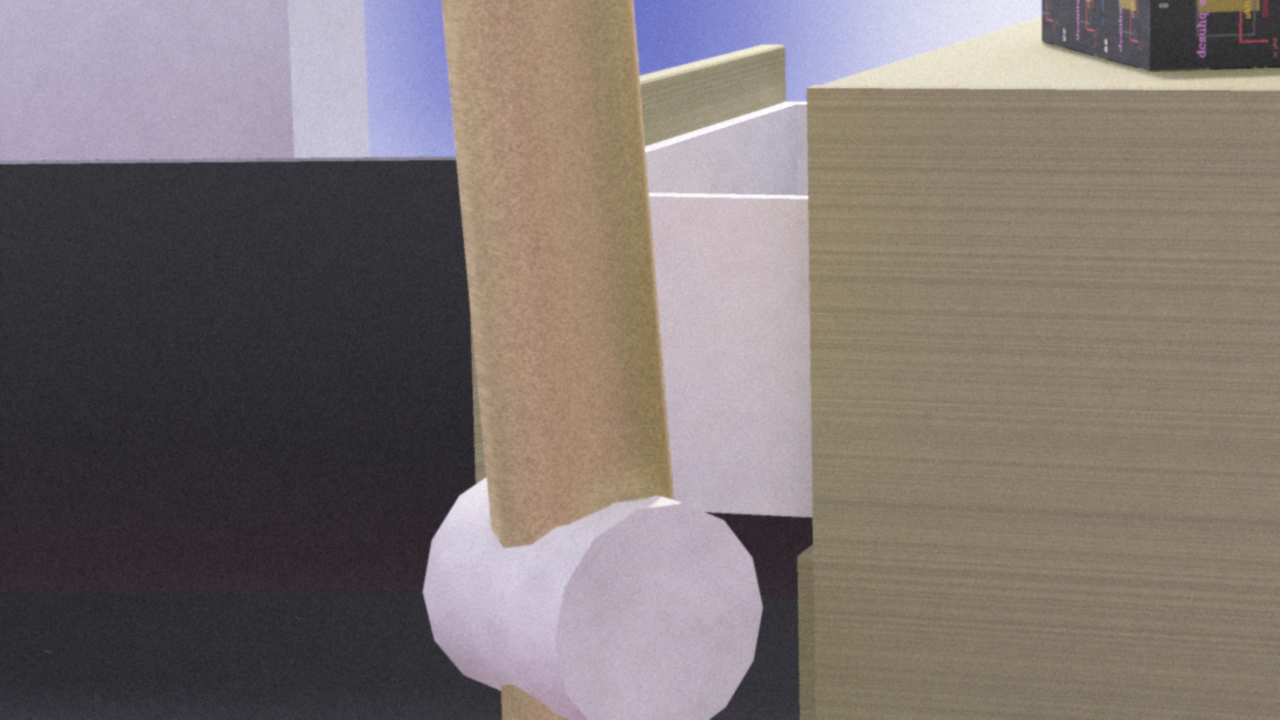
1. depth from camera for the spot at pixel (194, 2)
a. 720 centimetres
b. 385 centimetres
b
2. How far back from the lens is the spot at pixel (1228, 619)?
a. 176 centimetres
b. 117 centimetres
b
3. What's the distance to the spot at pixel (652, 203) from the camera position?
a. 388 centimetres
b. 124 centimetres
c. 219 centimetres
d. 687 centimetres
b
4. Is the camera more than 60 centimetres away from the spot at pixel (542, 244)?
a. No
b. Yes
b
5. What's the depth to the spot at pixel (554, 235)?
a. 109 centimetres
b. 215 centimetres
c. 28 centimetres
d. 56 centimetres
a
